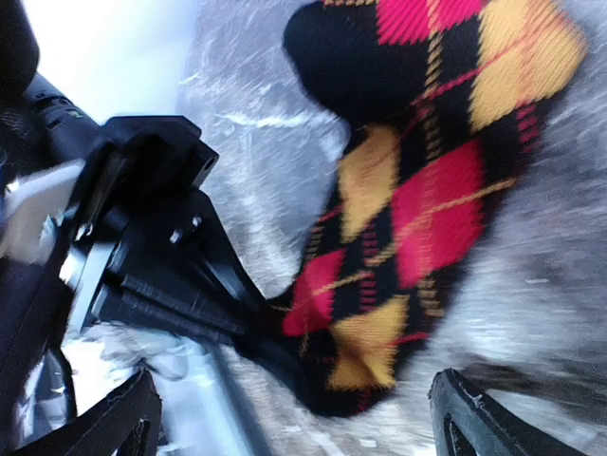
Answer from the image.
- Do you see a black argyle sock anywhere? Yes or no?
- Yes
